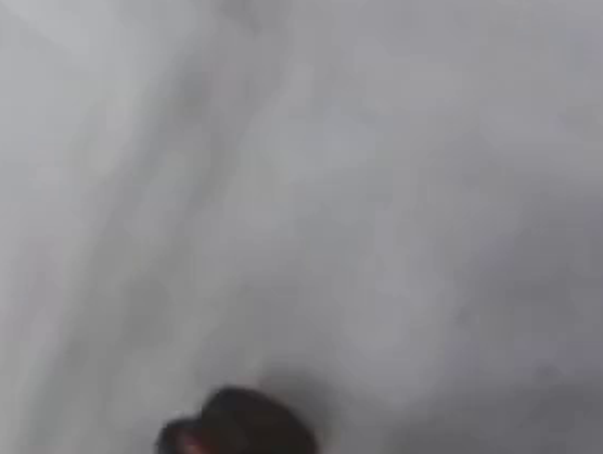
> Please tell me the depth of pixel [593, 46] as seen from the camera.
Approximately 0.126 m.
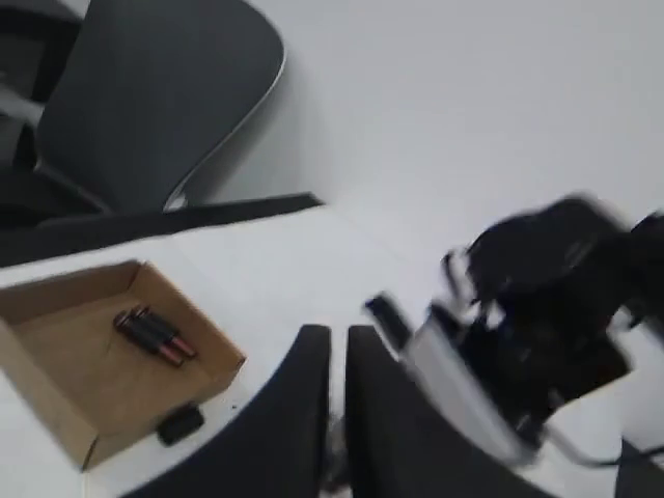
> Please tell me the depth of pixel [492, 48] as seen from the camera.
Approximately 0.769 m.
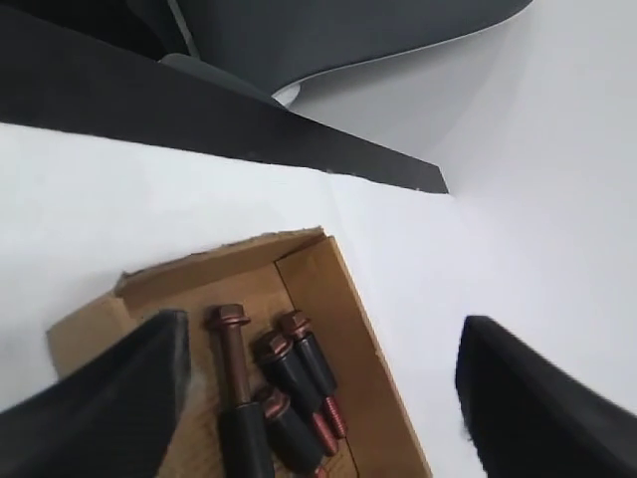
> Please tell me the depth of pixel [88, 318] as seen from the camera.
Approximately 0.158 m.
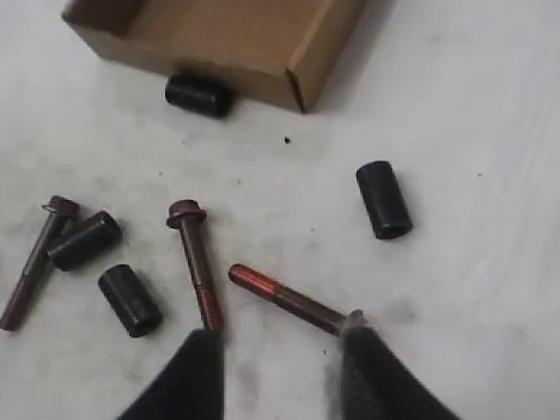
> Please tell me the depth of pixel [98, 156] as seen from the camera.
Approximately 0.333 m.
